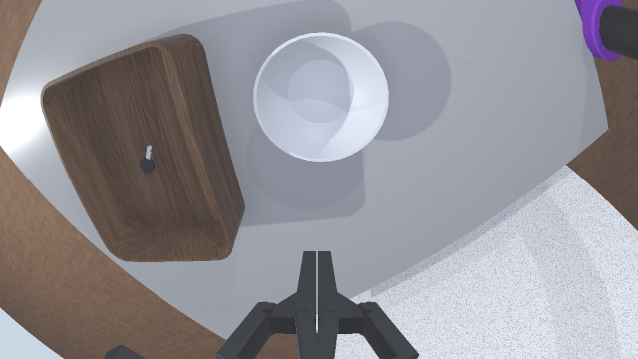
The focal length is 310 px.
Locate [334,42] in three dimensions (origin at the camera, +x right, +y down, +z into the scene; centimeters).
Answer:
(1.4, -12.5, 26.4)

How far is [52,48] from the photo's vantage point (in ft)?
0.882

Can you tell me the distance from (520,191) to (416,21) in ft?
0.917

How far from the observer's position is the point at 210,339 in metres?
1.812

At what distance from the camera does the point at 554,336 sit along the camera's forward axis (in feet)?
1.209

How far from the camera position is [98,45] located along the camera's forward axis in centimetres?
27.5

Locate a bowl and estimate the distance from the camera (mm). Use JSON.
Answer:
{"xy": [320, 97], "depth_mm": 313}

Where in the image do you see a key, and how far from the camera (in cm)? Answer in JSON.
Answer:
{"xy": [148, 162], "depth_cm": 34.7}

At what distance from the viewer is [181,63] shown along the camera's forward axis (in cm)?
23.6

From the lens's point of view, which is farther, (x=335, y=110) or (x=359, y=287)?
(x=359, y=287)

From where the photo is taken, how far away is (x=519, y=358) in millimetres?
389

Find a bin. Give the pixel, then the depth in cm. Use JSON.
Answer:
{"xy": [118, 136], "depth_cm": 33.2}

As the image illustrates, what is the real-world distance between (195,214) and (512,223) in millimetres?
634

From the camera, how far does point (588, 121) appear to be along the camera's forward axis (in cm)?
31.9

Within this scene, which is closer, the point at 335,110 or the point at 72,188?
the point at 335,110

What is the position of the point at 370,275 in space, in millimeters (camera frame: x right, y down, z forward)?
(78, 147, 453)

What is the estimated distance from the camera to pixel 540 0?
24.8 centimetres

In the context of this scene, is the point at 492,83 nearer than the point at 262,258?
Yes

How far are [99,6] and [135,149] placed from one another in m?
0.184

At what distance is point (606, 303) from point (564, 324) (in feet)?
0.279
